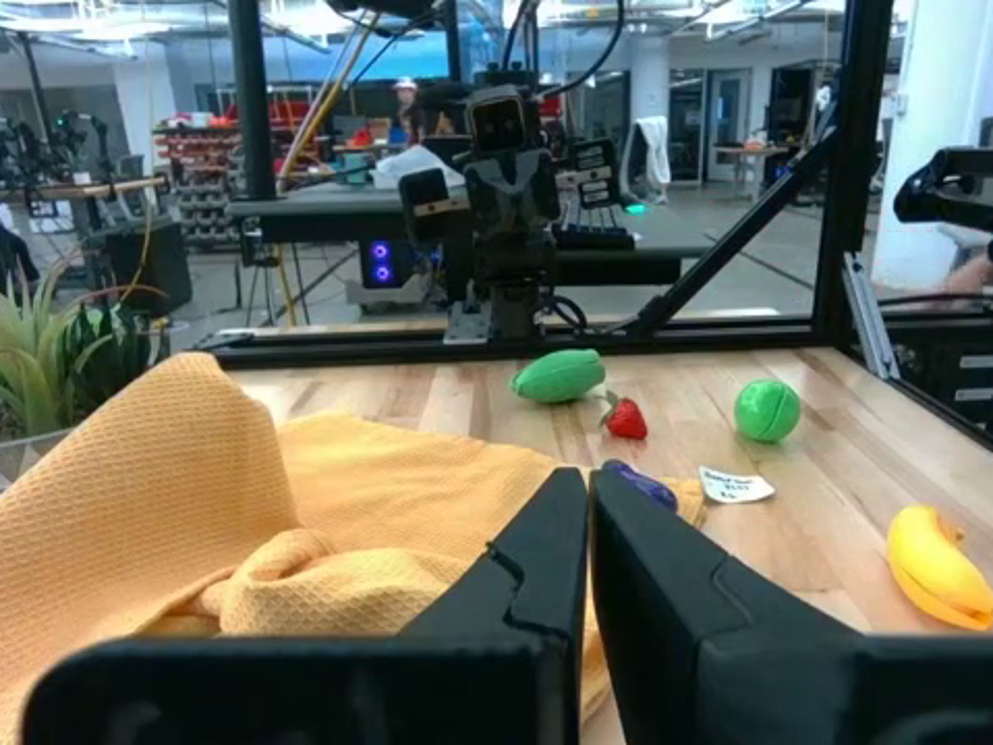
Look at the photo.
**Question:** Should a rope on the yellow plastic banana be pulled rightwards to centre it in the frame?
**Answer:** no

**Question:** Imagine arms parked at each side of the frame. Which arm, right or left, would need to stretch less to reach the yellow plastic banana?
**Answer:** right

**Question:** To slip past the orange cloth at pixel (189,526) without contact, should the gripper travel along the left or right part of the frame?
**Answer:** right

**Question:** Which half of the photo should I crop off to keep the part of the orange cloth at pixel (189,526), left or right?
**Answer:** right

